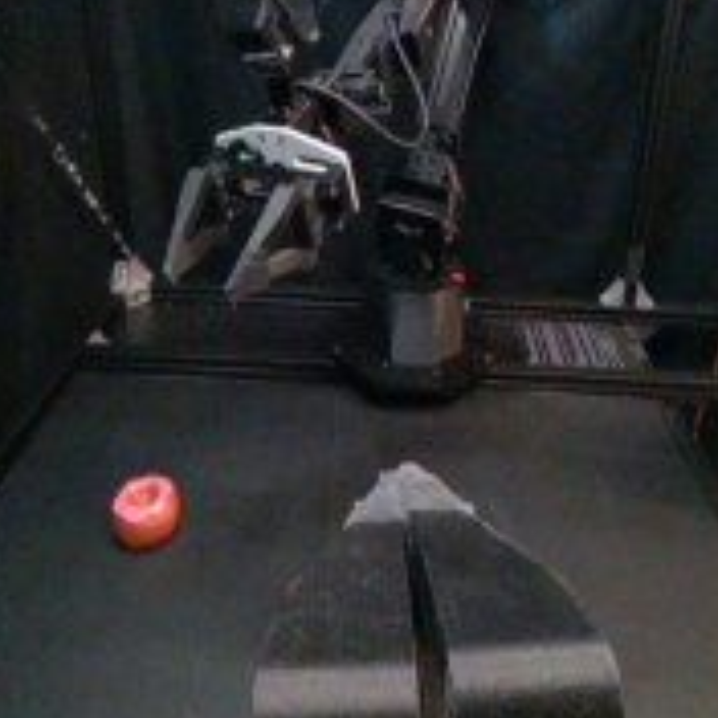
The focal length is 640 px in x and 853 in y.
By my estimate, the surface at (520, 242) is 101 centimeters from the camera.
The surface at (214, 116) appears at a camera distance of 100 centimeters.
The z-distance from the camera to the surface at (197, 83) is 99 centimeters.
The surface at (593, 185) has a depth from the camera of 97 centimeters.
